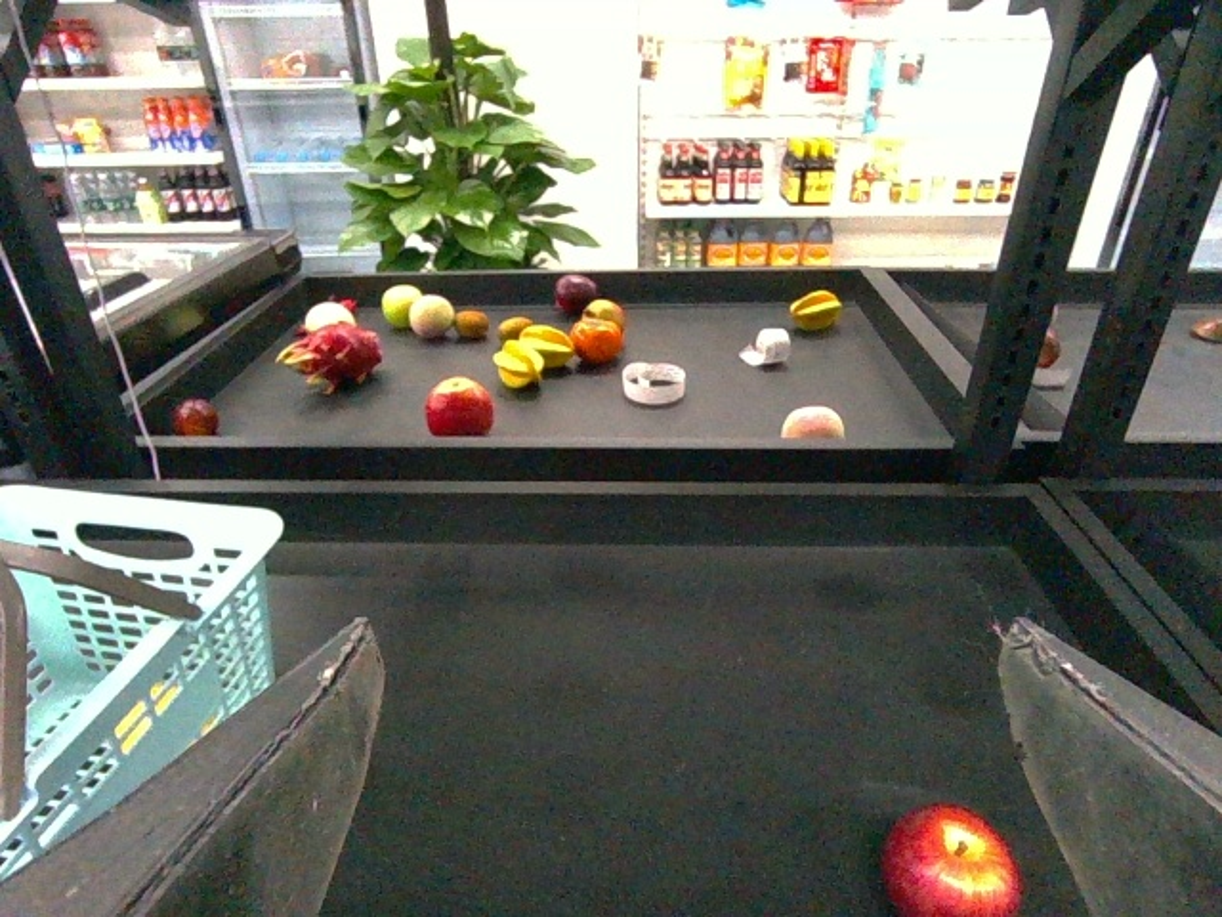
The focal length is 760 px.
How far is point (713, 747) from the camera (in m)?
0.62
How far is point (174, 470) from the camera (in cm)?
92.9
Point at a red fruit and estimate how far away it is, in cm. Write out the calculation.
Position in the image: (337, 354)
Edge pixels: (296, 370), (379, 342)
Size in pixels = sqrt((379 - 296)^2 + (370 - 342)^2) = 88 px
Physical size ≈ 13.3 cm
Depth = focal length * physical size / size in pixels = 760 * 13.3 / 88 = 114.9 cm
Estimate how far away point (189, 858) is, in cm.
6.3
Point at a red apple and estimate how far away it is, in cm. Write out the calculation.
Position in the image: (461, 402)
Edge pixels: (424, 405), (491, 405)
Size in pixels = 491 - 424 = 67 px
Physical size ≈ 8.8 cm
Depth = focal length * physical size / size in pixels = 760 * 8.8 / 67 = 99.8 cm
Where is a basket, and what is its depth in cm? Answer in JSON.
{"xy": [128, 682], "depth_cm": 43.2}
